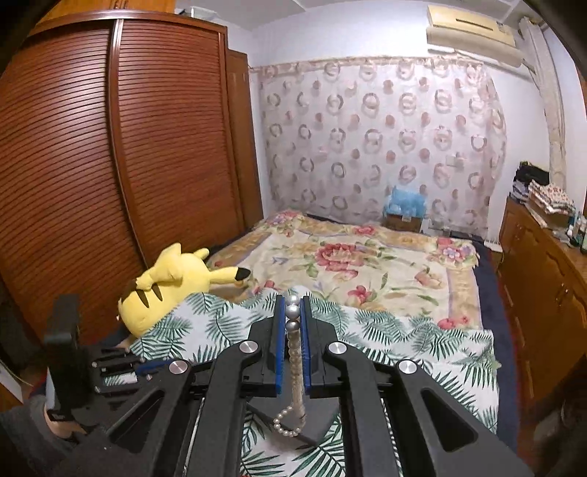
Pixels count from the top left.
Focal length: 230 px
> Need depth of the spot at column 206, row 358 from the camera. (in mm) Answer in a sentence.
That's 359 mm.
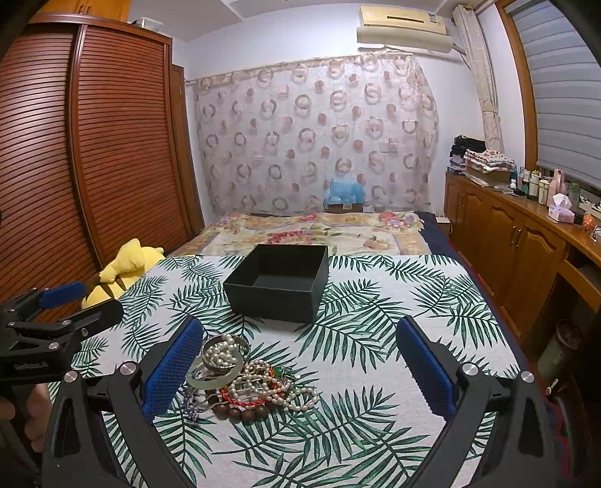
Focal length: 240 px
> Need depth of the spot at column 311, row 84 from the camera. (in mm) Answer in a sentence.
That's 1798 mm.
